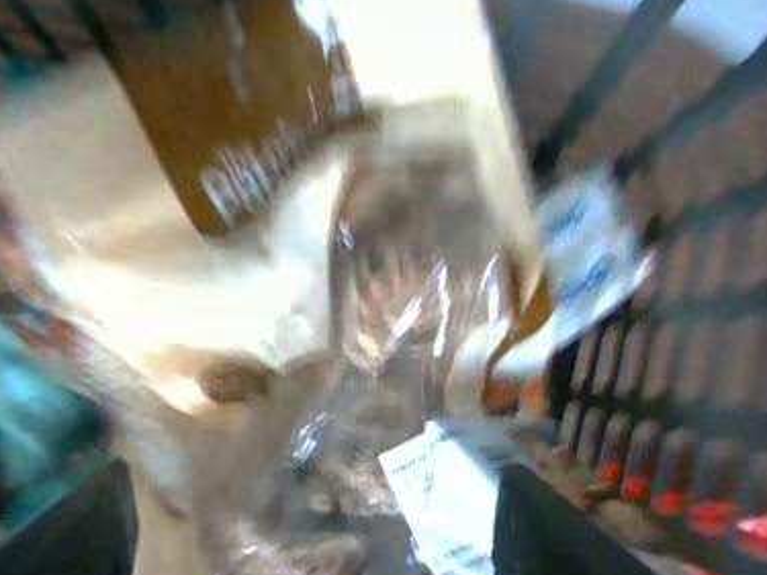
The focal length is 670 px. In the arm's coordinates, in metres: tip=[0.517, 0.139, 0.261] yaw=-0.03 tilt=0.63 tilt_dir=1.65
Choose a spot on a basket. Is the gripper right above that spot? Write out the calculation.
Basket: at (765, 393)
Spot straight below the gripper: (345, 439)
Error right in the image ≈ 0.111 m
Error up in the image ≈ 0.013 m
Image right, in the arm's axes = (cos(yaw), sin(yaw)) = (cos(-0.03), sin(-0.03)) = (1.000, -0.030)
Image up, in the arm's axes = (-sin(yaw), cos(yaw)) = (0.030, 1.000)
Move = error right · image right + error up · image up = 0.111 · (1.000, -0.030) + 0.013 · (0.030, 1.000) = (0.111, 0.010) m
Target = tip + move = (0.517, 0.139) + (0.111, 0.010) = (0.628, 0.149) m
Length of the move = √(0.111² + 0.010²) = 0.111 m
Lined up (within 0.02 m)? 0.111 ≥ 0.02, so no
